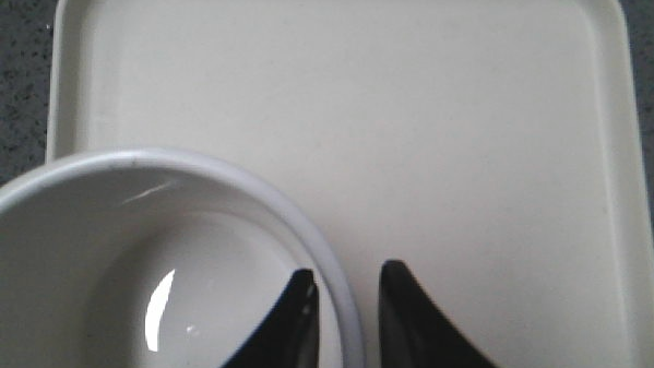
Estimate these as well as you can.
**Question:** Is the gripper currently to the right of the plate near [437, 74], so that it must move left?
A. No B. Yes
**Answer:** A. No

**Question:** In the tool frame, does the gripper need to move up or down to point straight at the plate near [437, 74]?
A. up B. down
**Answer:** A. up

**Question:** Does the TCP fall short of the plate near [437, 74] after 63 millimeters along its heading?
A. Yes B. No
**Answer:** A. Yes

